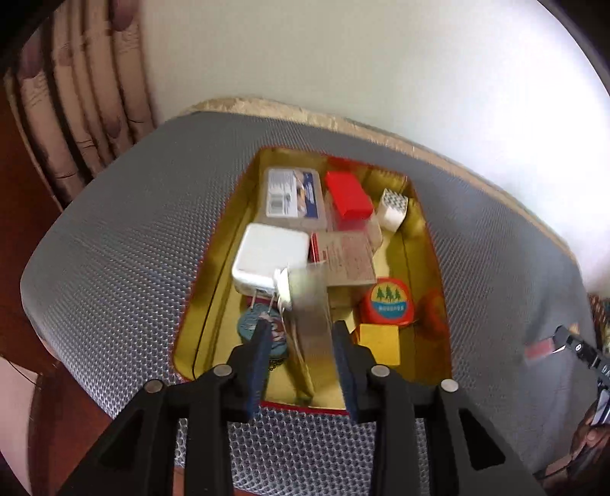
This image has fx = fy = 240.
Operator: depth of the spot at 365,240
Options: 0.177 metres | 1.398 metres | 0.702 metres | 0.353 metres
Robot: 0.177 metres
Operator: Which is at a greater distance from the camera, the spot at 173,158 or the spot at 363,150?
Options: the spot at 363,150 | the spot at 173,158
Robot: the spot at 363,150
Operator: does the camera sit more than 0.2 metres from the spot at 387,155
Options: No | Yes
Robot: Yes
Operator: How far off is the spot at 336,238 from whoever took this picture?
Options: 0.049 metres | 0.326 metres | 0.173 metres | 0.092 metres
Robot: 0.173 metres
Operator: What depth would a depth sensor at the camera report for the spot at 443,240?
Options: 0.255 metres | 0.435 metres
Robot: 0.255 metres
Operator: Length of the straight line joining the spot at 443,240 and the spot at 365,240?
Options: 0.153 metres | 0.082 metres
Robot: 0.153 metres
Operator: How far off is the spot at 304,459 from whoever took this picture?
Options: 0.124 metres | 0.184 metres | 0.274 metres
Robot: 0.124 metres
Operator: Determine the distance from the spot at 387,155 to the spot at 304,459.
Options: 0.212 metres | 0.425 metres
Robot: 0.425 metres
